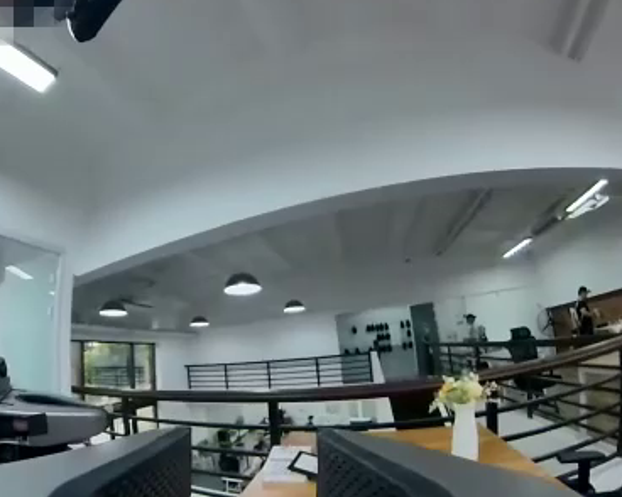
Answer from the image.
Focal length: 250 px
From the spot at pixel (403, 313), how far is the spot at pixel (389, 316)? Use a full sentence. The real-world distance between the spot at pixel (403, 313) and the spot at pixel (389, 316) is approximately 0.37 m.
Judging from the image, how far is the spot at pixel (247, 266) from the spot at pixel (321, 178)? Use a full sentence. The direct distance between the spot at pixel (247, 266) and the spot at pixel (321, 178) works out to 4.44 m.
I'd like the distance from the camera to the spot at pixel (389, 316). Use a full sentence. The estimated depth of the spot at pixel (389, 316) from the camera is 6.56 m.
How much is the distance from the spot at pixel (276, 259) to the spot at pixel (386, 338)? Use a full sentence. Measured in 3D, the distance from the spot at pixel (276, 259) to the spot at pixel (386, 338) is 3.48 m.
Please verify whether the lens is less than 3 m from the spot at pixel (276, 259). no
In this picture, how far from the camera is the spot at pixel (403, 313)? Use a full sentence. The range from the camera to the spot at pixel (403, 313) is 6.53 m.
Along the viewing direction, how far away is the spot at pixel (247, 266)? Use a full sentence. From the viewpoint of this photo, the spot at pixel (247, 266) is 5.85 m away.
